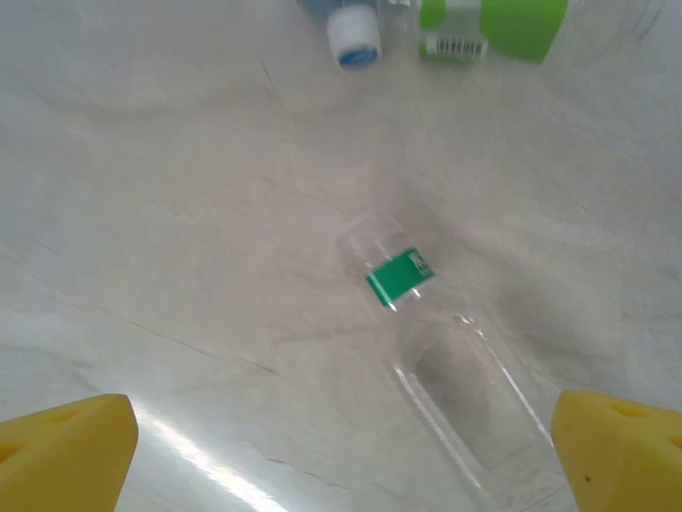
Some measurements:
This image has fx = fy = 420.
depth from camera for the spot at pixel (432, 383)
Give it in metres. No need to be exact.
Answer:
0.24 metres.
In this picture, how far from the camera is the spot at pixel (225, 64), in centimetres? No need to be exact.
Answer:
29 centimetres.
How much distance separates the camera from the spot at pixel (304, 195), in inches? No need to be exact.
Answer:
11 inches.
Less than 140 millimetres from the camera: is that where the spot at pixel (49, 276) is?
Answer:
No.
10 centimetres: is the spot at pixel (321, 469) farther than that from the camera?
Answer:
Yes.
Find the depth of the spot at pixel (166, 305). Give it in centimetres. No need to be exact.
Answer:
28 centimetres.
